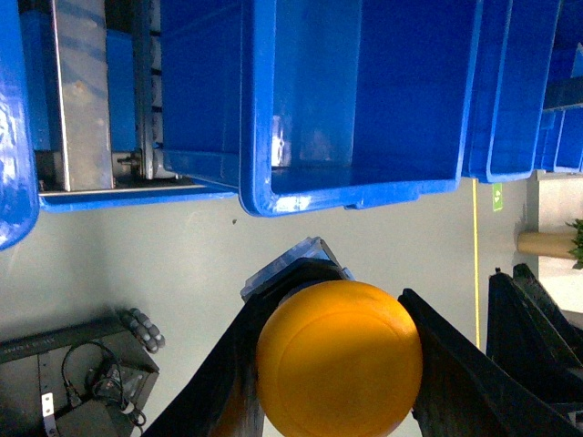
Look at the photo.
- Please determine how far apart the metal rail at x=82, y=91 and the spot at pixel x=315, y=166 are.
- 32.1 cm
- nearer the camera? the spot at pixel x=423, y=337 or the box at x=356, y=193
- the spot at pixel x=423, y=337
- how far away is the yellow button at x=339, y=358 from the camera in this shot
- 7.3 cm
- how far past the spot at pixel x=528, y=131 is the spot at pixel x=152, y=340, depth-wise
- 13.4 cm
